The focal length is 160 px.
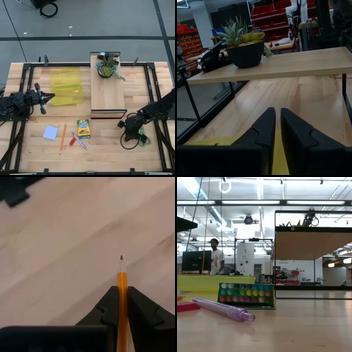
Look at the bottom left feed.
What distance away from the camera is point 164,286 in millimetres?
119

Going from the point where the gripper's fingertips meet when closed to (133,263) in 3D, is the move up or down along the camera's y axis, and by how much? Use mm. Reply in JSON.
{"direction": "up", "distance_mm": 20}

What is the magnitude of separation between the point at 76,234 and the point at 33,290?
62mm

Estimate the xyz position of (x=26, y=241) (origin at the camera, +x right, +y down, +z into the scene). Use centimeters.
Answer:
(-5.8, -2.2, 16.1)

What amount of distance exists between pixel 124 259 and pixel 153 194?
8.0cm

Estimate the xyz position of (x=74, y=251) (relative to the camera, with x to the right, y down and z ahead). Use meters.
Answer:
(-0.011, -0.012, 0.146)

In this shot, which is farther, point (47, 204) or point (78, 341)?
point (47, 204)

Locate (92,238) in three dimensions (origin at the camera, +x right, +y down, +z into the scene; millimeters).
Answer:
(5, -24, 147)

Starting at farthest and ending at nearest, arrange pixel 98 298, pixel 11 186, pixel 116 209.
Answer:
pixel 11 186, pixel 116 209, pixel 98 298

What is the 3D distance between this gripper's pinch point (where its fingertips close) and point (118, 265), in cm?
3.2

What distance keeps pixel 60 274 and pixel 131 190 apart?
11.3cm

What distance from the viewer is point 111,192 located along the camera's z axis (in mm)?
165

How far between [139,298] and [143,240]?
0.07m

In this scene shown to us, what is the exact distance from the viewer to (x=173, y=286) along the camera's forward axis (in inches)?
4.61

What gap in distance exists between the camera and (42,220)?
0.549 ft

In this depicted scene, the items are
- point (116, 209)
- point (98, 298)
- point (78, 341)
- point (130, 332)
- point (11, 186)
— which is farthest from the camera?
point (11, 186)

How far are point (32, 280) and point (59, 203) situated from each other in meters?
0.09

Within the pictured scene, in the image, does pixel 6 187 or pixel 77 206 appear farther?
pixel 6 187

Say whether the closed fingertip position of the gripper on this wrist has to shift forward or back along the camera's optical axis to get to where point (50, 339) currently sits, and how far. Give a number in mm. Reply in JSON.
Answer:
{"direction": "back", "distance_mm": 70}

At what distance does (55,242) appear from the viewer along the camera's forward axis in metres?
0.15

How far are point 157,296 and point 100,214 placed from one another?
3.74 inches

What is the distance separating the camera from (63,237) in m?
0.15

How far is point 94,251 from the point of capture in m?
0.14

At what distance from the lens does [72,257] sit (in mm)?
144

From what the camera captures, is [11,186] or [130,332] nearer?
[130,332]

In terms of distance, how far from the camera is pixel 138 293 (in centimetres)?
8.9

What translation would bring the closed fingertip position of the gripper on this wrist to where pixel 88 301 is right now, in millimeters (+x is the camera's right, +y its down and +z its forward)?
(-25, 10, 19)
